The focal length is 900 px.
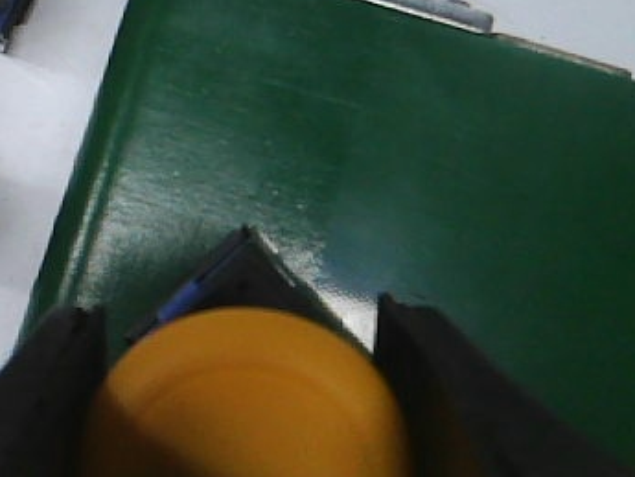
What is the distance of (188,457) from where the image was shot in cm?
10.1

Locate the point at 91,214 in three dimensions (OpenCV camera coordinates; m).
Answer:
(-0.048, -0.005, 0.189)

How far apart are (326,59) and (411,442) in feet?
0.364

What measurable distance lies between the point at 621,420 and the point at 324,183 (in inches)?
3.12

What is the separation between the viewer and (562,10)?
27.9 centimetres

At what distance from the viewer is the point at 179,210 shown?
191 millimetres

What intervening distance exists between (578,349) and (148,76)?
0.109 meters

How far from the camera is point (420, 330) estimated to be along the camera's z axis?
0.348 feet

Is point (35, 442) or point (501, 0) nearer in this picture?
point (35, 442)

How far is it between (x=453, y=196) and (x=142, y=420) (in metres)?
0.114

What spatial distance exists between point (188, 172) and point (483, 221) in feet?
0.211

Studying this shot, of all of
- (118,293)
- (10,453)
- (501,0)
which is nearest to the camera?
(10,453)

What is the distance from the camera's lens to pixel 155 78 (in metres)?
0.192

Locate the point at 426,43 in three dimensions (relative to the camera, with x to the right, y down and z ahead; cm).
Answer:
(2.4, -4.3, 20.0)

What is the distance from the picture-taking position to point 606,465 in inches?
3.17

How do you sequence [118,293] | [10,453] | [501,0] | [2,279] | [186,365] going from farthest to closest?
[501,0] > [2,279] > [118,293] > [186,365] > [10,453]

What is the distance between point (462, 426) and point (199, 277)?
0.094 m

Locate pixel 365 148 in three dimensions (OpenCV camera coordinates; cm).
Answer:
(1.0, -2.0, 19.8)

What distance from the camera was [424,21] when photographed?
0.656 ft

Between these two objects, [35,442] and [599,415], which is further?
[599,415]

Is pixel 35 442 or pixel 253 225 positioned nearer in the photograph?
pixel 35 442

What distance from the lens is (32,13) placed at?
0.838ft

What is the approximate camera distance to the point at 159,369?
4.02 inches
